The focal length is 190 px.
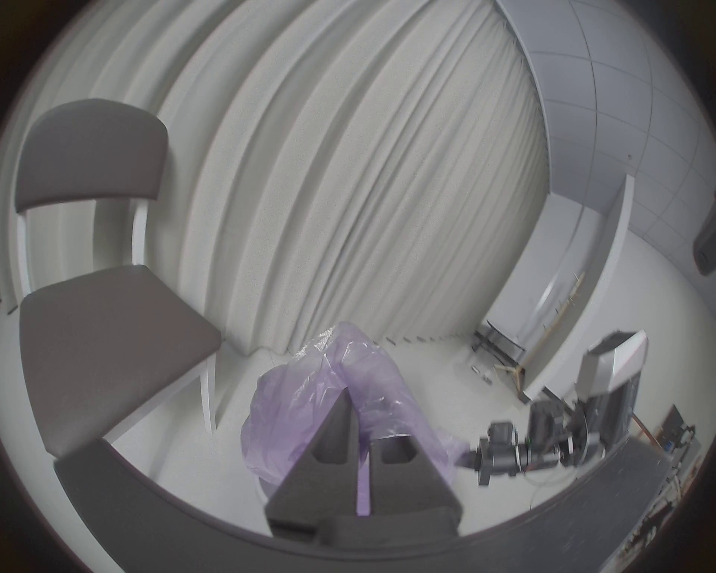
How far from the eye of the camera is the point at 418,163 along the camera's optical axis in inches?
30.13

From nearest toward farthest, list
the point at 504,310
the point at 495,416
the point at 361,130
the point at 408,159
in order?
1. the point at 361,130
2. the point at 408,159
3. the point at 495,416
4. the point at 504,310

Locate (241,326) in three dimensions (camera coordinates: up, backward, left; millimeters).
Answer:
(-162, -724, 487)

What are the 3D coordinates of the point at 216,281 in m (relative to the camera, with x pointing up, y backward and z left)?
(0.021, -0.584, 0.496)

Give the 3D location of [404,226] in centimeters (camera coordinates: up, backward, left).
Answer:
(30.5, -93.2, -23.1)

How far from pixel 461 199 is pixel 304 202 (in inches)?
35.57

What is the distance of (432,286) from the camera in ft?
4.22

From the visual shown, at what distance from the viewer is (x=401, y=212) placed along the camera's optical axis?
85.6 centimetres

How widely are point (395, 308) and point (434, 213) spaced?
60.6 centimetres

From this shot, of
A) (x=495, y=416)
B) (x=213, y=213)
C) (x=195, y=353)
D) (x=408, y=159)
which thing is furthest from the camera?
(x=495, y=416)

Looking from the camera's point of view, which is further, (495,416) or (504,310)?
(504,310)

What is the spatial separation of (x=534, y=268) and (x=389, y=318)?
8.374 feet

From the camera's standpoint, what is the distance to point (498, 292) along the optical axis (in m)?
2.42

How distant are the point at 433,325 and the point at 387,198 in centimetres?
124.0

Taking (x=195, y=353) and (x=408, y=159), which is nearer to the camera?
(x=195, y=353)

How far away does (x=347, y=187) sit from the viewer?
2.123ft

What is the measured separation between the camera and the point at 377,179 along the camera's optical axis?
0.69m

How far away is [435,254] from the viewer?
1122 millimetres

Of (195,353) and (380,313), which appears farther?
(380,313)

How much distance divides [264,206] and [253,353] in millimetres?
664

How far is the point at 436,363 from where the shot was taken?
4.956 ft

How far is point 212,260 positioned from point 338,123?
60.2 cm

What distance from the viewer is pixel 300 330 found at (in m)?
0.85
